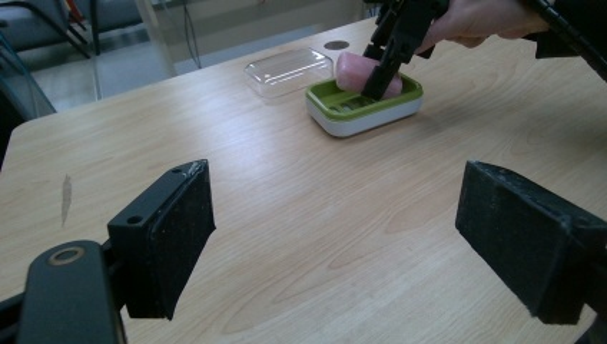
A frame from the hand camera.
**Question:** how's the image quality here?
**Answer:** a bit soft and grainy

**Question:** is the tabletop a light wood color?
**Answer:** yes, light wood

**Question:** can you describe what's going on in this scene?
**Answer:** a pink block that looks like a bar of soap is held by a black gripper over a green and white dish on a light wooden table. a clear plastic cover lies next to the dish, and a hand is visible at the top right. two black gripper jaws show in the foreground.

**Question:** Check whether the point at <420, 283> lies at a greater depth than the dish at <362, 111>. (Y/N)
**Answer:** N.

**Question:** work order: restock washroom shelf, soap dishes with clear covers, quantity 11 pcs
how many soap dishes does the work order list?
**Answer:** 11 pcs

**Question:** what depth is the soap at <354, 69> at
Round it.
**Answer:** Roughly 0.36 meters.

